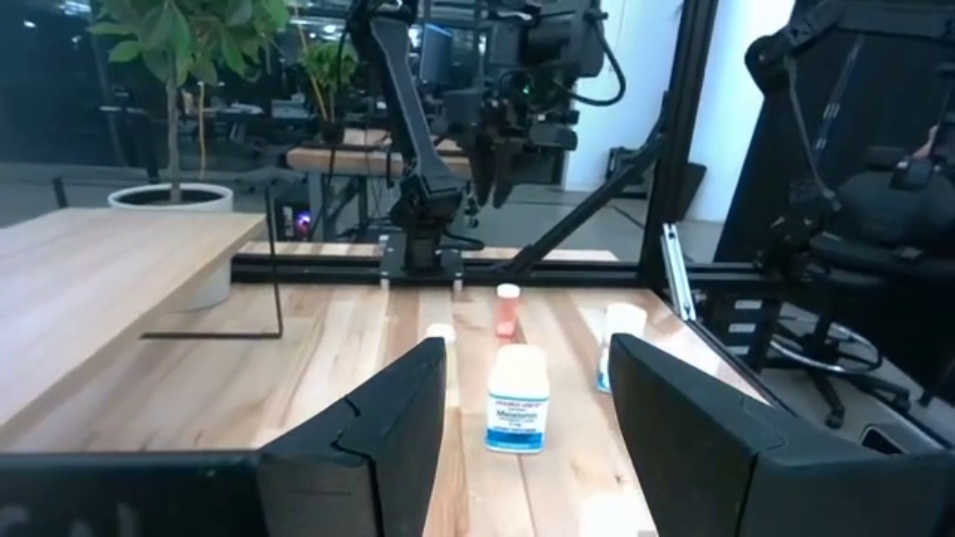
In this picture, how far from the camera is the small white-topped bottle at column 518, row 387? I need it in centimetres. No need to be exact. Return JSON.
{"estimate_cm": 38}
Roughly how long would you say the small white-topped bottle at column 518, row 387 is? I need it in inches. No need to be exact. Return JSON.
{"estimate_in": 4}
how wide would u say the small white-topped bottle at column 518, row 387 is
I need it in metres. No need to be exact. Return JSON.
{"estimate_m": 0.05}
